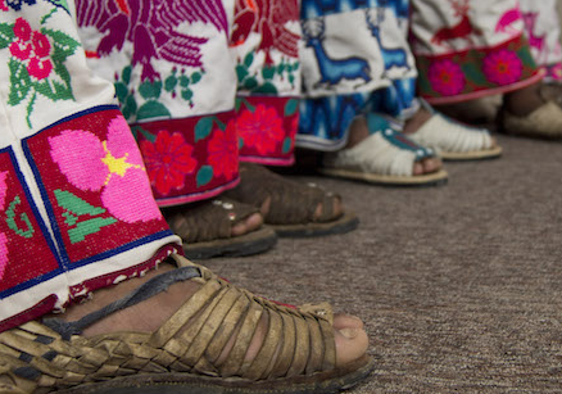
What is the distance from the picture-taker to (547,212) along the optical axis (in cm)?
113

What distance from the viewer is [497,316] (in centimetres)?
74

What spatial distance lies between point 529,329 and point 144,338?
0.34m

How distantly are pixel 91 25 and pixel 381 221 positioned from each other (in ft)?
1.57

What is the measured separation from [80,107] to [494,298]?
1.45 feet

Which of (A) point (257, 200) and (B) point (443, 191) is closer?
(A) point (257, 200)

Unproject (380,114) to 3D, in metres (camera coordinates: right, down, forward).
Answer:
(0.18, -0.15, 1.44)

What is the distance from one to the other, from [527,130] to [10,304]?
55.1 inches

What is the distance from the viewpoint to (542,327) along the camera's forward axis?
71 cm

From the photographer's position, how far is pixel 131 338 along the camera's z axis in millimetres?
572

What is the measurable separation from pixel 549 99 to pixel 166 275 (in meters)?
1.35

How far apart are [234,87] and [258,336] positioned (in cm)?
44

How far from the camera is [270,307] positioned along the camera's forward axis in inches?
24.7

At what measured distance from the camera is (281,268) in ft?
3.06

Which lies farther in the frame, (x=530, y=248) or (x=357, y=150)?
(x=357, y=150)

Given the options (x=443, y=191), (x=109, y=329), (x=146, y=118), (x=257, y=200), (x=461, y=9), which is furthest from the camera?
(x=461, y=9)

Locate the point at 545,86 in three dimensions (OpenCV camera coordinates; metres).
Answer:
(0.59, -0.24, 1.81)

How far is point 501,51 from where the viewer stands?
1.65 meters

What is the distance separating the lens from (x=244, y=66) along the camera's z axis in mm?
1138

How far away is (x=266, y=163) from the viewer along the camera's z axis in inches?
46.9

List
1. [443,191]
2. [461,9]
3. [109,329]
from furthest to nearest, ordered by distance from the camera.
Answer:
[461,9]
[443,191]
[109,329]

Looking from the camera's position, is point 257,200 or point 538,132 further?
point 538,132

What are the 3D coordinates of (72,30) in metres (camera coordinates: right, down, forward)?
(-0.15, -0.12, 0.59)
